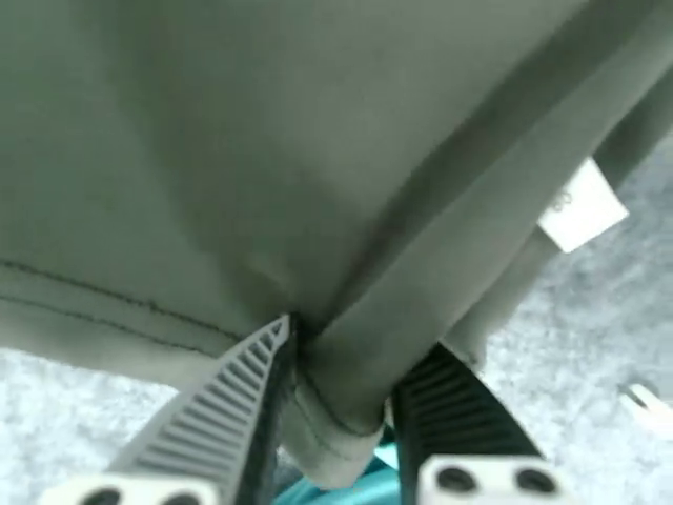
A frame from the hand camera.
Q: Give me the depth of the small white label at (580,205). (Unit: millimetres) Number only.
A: 125
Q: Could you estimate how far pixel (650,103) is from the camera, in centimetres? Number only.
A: 11.6
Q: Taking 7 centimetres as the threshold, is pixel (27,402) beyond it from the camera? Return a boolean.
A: true
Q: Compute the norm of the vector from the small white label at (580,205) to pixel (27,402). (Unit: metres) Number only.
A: 0.155
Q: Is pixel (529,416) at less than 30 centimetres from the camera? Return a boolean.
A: true
